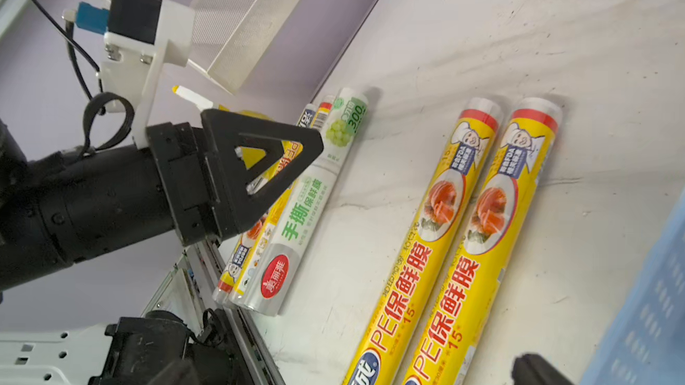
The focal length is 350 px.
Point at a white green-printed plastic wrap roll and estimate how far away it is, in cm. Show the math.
Location: (270, 277)
Edge pixels: (253, 310), (353, 90)
Apparent span = √((353 - 253)² + (310 - 90)²) = 242 px
Real span ≈ 30.3 cm
Depth = focal length × real span / apparent span = 350 × 30.3 / 242 = 43.8 cm
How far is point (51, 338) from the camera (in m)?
0.353
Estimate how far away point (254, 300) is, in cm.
42.8
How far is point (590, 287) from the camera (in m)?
0.256
